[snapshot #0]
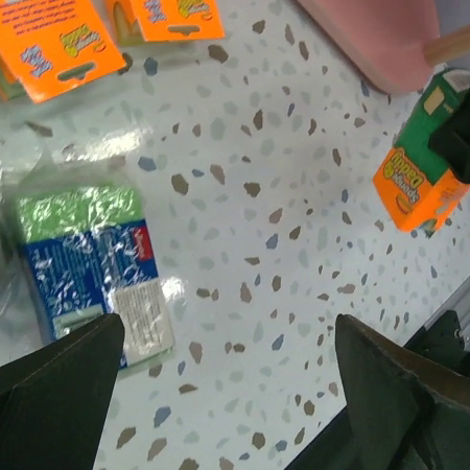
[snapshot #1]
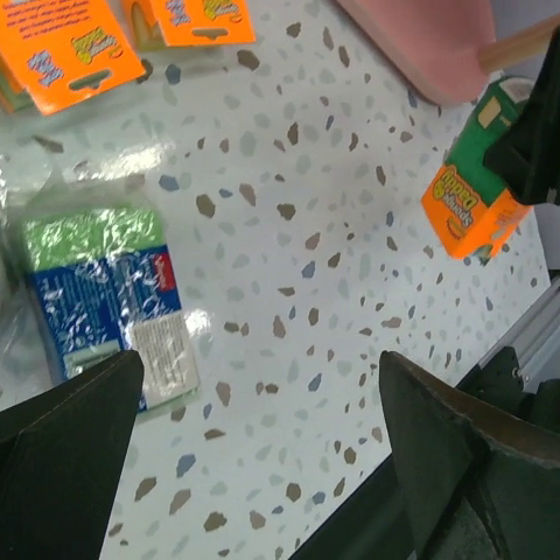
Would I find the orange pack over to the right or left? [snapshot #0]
left
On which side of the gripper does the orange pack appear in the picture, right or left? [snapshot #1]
left
